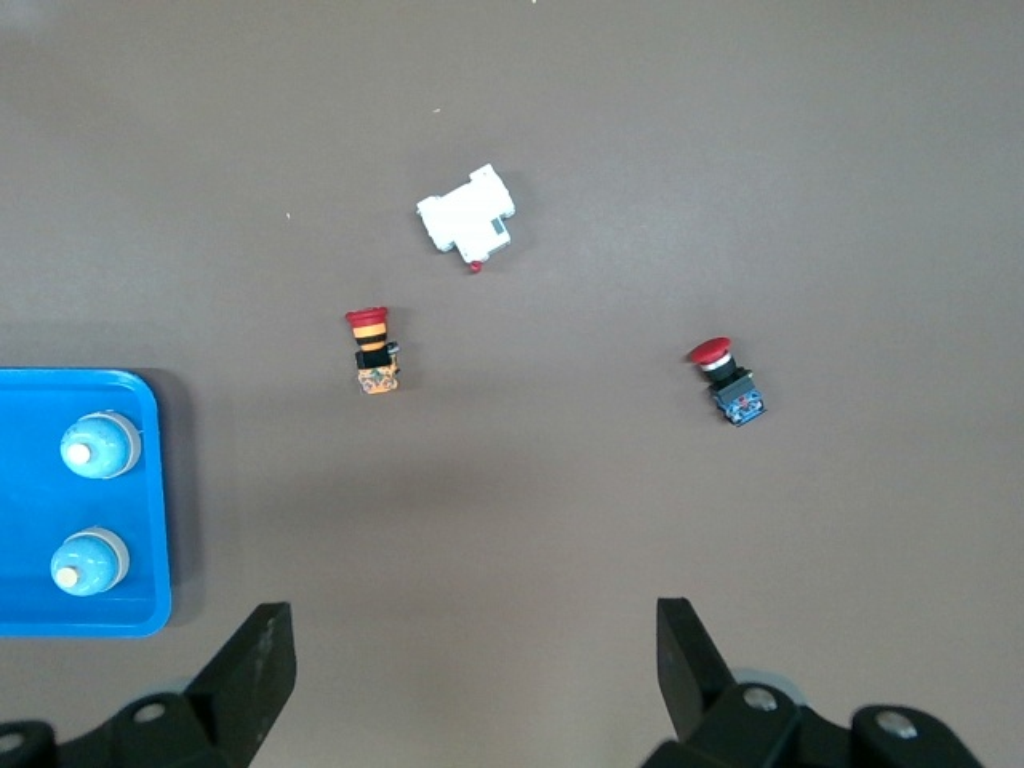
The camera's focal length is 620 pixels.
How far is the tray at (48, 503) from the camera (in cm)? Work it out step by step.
Physical size ~ 26.4 cm
Edges: (85, 370), (85, 636)
Size in pixels = 636 - 370 = 266 px
Distance = focal length * physical size / size in pixels = 620 * 26.4 / 266 = 61.5 cm
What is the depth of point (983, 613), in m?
0.61
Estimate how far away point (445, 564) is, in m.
0.62
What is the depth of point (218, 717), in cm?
11.3
